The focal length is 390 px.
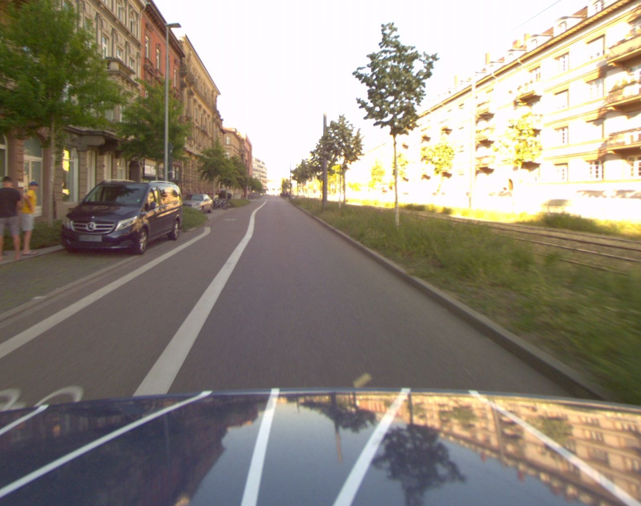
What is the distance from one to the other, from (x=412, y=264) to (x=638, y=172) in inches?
1151

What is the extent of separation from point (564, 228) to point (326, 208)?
1129cm

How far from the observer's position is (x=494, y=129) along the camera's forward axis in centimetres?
4511

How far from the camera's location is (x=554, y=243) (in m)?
13.0

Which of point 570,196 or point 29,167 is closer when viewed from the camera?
point 29,167

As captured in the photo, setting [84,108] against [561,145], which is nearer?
[84,108]

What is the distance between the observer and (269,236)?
14.5 metres

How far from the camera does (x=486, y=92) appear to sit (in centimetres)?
4472

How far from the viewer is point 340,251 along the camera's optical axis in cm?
1062

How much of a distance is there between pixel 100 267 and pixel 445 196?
29.6 meters

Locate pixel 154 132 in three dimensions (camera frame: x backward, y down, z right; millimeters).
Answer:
(-19012, -6368, -8933)

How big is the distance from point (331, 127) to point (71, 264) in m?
15.3

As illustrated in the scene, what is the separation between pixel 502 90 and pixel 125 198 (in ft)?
145

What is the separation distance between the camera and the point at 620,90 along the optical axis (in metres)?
28.8

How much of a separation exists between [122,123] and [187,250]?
526 inches

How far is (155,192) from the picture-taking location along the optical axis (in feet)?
34.3

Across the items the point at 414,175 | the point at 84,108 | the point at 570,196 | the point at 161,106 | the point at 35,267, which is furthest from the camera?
the point at 414,175

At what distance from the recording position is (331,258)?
961 cm

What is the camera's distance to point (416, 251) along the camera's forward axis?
29.7 feet

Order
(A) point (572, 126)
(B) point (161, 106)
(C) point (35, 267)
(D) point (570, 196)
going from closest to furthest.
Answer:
1. (C) point (35, 267)
2. (B) point (161, 106)
3. (D) point (570, 196)
4. (A) point (572, 126)

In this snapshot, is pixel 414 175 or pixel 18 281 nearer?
pixel 18 281

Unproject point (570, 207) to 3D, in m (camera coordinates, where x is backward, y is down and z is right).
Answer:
(-19.76, -2.29, 11.69)

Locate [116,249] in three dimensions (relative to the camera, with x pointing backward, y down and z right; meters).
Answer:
(-8.54, -0.06, -4.79)
